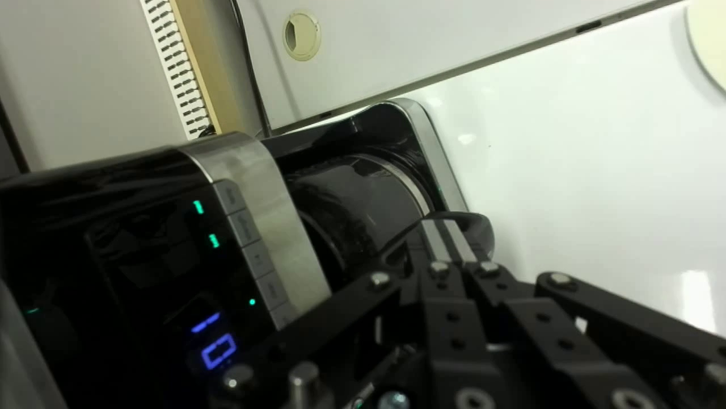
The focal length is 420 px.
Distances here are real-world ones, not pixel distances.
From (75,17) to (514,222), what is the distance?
57.6cm

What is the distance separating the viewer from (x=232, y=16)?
2.232 ft

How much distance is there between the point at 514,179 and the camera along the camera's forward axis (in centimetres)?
39.0

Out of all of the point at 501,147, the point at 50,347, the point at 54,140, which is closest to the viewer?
the point at 50,347

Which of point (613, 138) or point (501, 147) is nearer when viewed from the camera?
point (613, 138)

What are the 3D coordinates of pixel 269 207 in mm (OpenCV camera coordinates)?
(-47, 1, 208)

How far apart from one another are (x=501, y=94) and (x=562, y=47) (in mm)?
60

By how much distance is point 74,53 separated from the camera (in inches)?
20.04

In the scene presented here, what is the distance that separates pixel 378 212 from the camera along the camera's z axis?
321 millimetres

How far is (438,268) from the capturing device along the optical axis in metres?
0.127

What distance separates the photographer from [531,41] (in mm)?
479

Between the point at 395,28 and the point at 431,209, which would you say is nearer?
the point at 431,209

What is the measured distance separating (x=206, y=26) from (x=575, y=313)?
64.7 centimetres

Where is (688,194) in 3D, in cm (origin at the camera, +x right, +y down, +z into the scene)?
(25.8, -0.8, 33.1)

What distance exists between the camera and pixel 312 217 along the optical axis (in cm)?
28.9

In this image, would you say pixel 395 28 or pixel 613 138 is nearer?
pixel 613 138

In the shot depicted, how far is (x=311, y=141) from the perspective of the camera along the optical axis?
1.279 feet

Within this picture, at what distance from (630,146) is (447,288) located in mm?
304

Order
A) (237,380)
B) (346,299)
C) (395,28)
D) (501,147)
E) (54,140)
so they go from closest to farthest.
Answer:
(237,380) < (346,299) < (501,147) < (54,140) < (395,28)

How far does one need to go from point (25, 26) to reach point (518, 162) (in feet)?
1.815

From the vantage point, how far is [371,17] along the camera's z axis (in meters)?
0.570

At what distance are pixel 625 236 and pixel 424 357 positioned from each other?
1.116 feet

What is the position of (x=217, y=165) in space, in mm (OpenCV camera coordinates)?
(-69, -19, 197)
